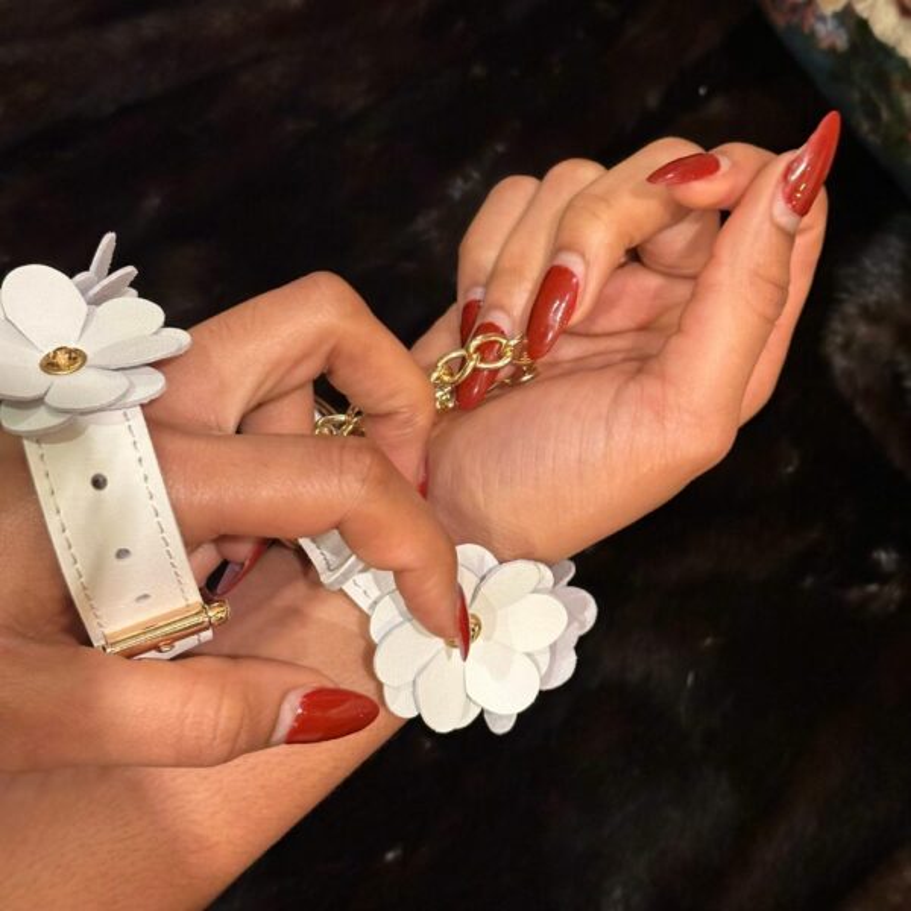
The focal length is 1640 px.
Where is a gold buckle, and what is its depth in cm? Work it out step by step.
Position in the image: (167, 629)
Edge pixels: (102, 650), (230, 608)
Size in pixels = sqrt((230 - 102)**2 + (650 - 608)**2) = 135 px
Real size ~ 3.1 cm
Depth = focal length * real size / size in pixels = 1640 * 3.1 / 135 = 37.7 cm
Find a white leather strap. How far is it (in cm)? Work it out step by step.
Position in the image: (114, 526)
Edge pixels: (78, 419), (160, 656)
Size in pixels = sqrt((160 - 78)**2 + (656 - 419)**2) = 251 px
Real size ~ 5.5 cm
Depth = focal length * real size / size in pixels = 1640 * 5.5 / 251 = 35.9 cm
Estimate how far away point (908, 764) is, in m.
0.479
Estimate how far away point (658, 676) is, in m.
0.491
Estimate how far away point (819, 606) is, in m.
0.500
